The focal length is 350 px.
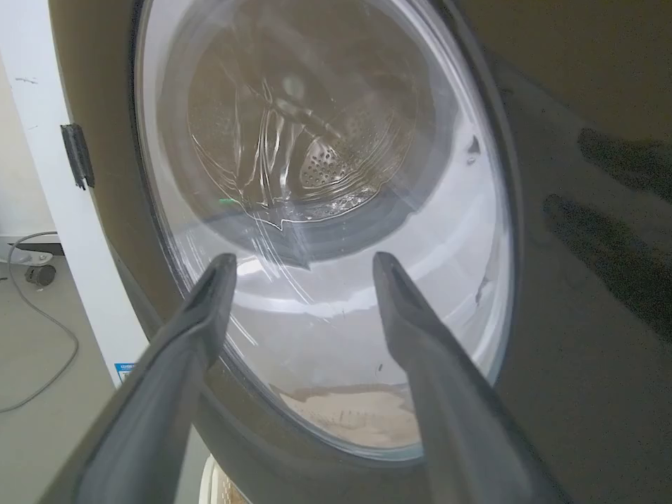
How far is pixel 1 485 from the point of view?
46.9cm

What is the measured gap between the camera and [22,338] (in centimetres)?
70.3

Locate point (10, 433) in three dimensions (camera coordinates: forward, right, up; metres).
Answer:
(0.534, -0.555, -0.313)

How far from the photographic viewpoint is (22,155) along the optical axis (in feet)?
2.60

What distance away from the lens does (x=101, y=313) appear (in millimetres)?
454

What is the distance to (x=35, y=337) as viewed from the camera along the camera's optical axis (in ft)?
2.33

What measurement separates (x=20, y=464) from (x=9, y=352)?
286 millimetres

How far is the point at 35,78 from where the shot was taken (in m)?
0.29

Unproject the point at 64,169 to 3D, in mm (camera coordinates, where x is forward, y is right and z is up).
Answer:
(343, -291, 88)

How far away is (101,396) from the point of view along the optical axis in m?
0.61

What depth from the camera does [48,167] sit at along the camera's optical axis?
0.34 metres

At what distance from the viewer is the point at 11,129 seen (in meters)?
0.75

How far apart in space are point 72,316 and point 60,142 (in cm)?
61.9

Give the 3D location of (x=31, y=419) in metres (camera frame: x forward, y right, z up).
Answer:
(0.561, -0.538, -0.299)
